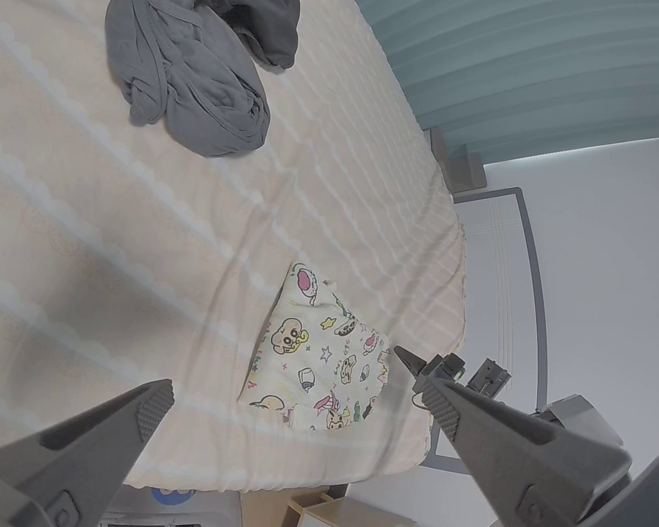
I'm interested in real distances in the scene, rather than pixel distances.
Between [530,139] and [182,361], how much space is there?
2.076 metres

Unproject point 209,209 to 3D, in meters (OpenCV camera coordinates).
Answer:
(-0.129, -0.059, 0.267)

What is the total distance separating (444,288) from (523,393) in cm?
59.0

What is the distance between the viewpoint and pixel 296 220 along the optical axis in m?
0.385

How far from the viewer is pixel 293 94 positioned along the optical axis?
16.01 inches

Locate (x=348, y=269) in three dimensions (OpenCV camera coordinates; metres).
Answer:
(0.036, 0.011, 0.499)

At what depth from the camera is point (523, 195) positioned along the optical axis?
1.384 m

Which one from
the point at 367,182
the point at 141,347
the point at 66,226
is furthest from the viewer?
the point at 367,182

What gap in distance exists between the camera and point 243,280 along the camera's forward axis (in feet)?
0.972

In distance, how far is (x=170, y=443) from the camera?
8.02 inches

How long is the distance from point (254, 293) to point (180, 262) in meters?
0.100

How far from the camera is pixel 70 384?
5.51 inches

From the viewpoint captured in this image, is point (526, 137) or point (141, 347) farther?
point (526, 137)

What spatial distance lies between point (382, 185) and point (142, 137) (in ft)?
1.922

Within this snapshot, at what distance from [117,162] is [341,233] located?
37.1cm

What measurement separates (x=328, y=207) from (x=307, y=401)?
31.0cm

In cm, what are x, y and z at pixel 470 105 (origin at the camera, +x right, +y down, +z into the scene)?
(87.0, -92.8, 136.5)

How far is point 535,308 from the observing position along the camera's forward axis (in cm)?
105.7

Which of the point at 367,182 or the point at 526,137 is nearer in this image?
the point at 367,182

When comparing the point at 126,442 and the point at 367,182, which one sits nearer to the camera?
the point at 126,442

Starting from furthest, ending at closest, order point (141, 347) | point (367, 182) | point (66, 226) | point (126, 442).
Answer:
point (367, 182) → point (141, 347) → point (66, 226) → point (126, 442)

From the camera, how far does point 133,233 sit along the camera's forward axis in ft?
0.645

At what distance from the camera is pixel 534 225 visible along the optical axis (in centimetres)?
126.1
